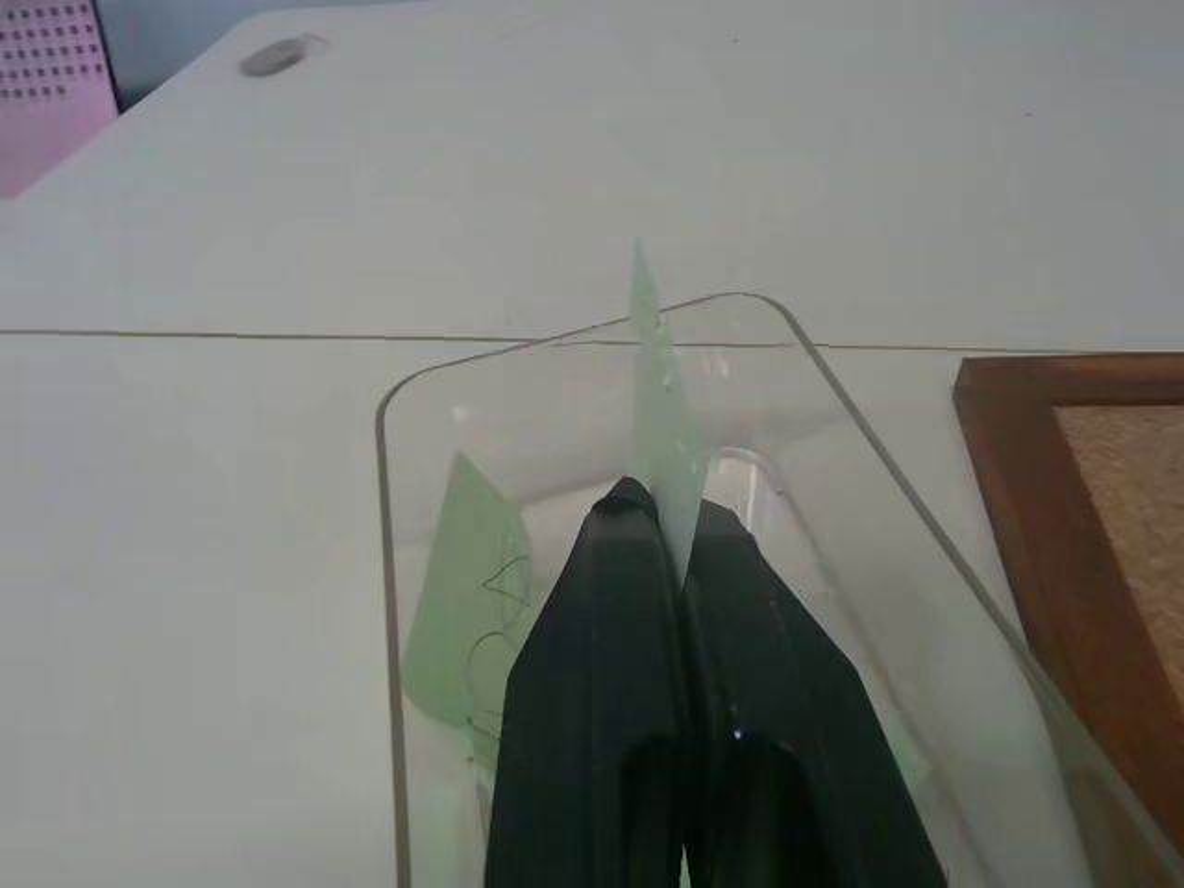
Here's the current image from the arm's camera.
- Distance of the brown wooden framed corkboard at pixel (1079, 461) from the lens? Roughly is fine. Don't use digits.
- Nineteen centimetres.
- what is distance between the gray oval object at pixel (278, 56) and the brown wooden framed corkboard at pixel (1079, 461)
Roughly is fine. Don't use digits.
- Fifty-nine centimetres.
